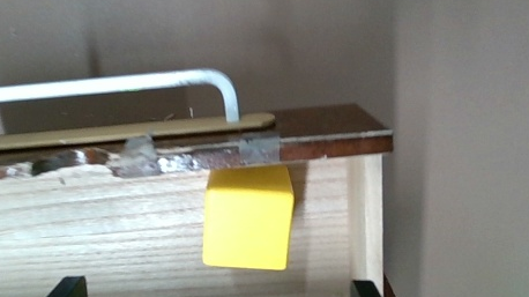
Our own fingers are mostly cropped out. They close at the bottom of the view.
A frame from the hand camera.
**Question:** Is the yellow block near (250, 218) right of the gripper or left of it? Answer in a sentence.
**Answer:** The answer is right.

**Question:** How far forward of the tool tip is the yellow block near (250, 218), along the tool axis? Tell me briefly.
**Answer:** 9.3 cm along the approach axis.

